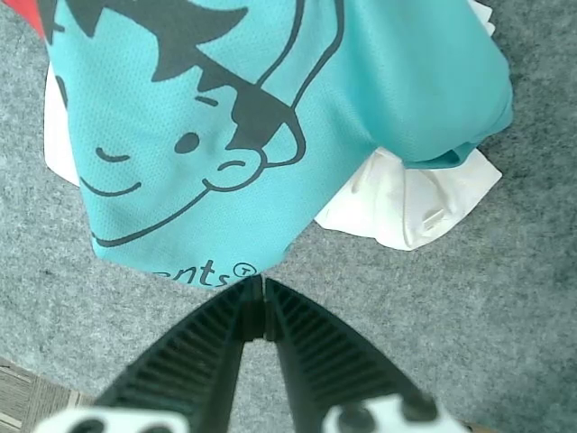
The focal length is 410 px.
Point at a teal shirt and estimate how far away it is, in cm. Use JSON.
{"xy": [226, 118], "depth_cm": 14.3}
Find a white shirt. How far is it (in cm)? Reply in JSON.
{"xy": [416, 201], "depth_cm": 21.9}
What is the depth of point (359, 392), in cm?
8.4
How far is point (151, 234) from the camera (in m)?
0.169
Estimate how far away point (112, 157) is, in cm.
13.7
